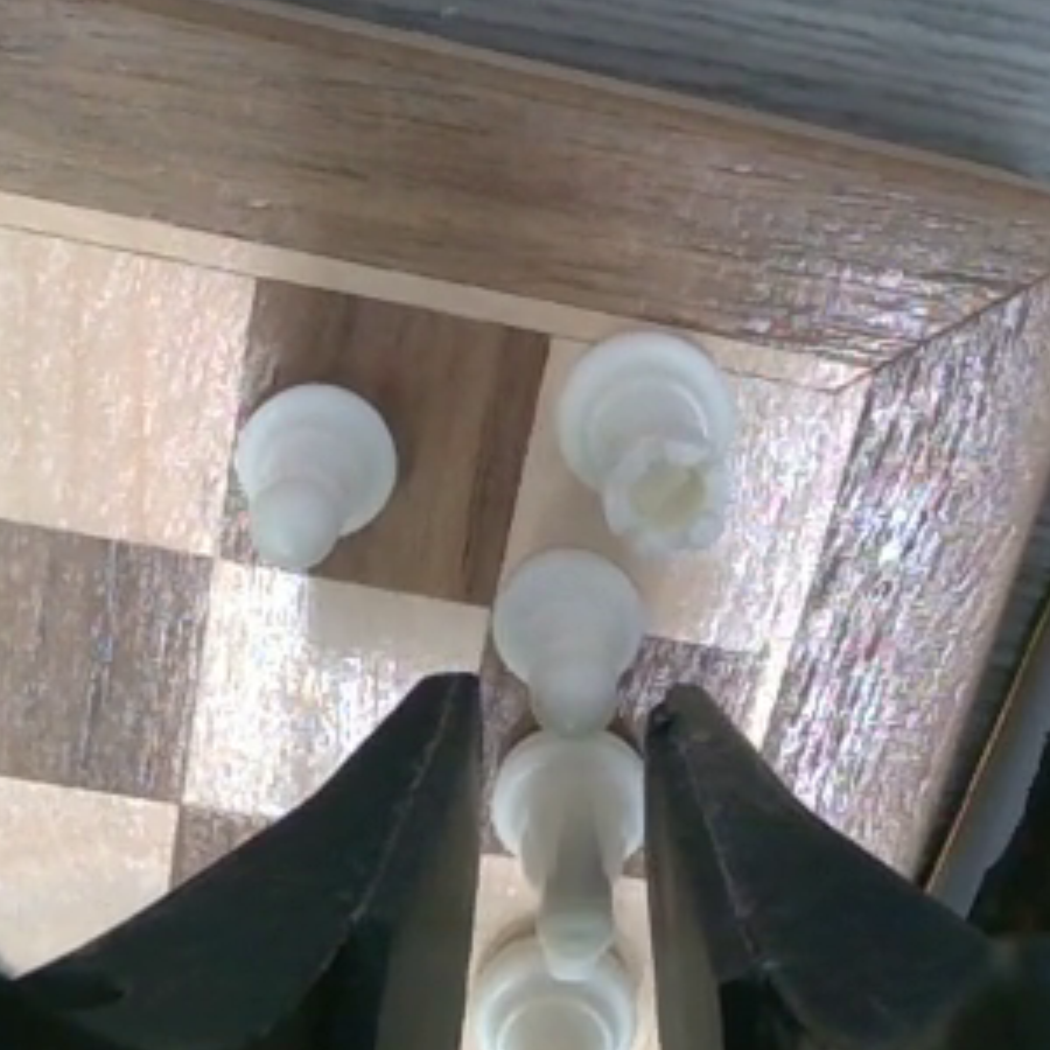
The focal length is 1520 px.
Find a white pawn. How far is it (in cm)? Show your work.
Pixel: (320, 442)
Edge pixels: (297, 390), (335, 543)
Span in the image = sqrt((335 - 297)^2 + (543 - 390)^2) = 158 px
Real span: about 1.6 cm
Depth = focal length * real span / span in the image = 1520 * 1.6 / 158 = 15.4 cm
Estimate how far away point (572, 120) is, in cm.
14.5
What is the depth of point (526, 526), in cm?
16.0
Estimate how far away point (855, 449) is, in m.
0.159
